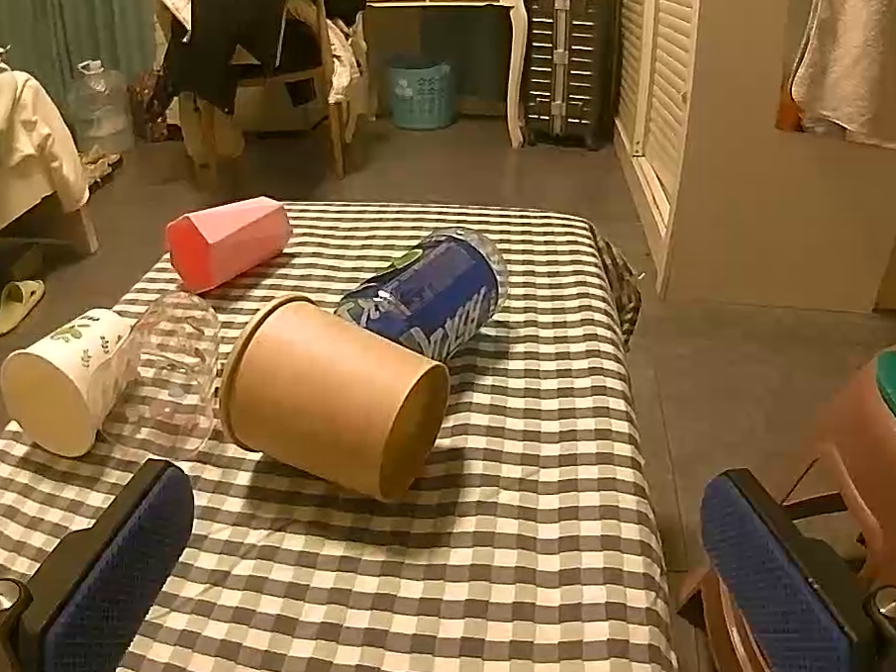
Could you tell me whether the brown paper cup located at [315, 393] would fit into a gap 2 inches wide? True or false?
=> False.
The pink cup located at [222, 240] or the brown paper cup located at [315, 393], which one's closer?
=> The brown paper cup.
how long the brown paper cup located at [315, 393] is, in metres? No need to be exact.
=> Around 0.11 metres.
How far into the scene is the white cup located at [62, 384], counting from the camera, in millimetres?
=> Around 282 millimetres.
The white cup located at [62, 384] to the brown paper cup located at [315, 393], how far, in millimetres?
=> Around 152 millimetres.
